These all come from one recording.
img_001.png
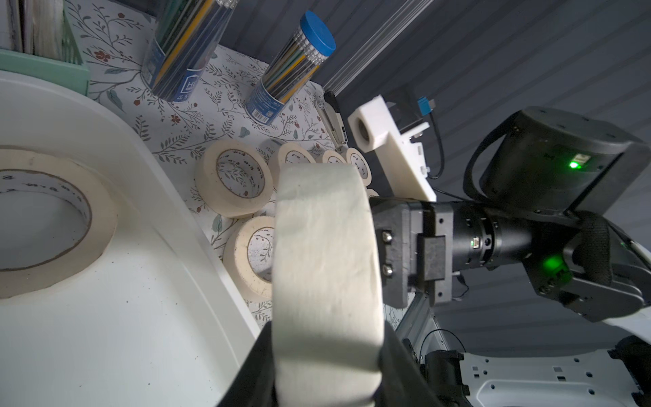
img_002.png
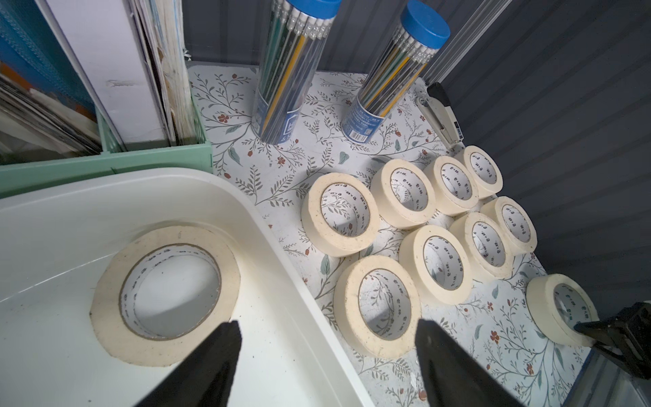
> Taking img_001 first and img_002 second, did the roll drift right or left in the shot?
right
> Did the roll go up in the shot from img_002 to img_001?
yes
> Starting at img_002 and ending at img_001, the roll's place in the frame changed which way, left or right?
left
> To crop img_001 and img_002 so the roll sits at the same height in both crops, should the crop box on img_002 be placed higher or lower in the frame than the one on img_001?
lower
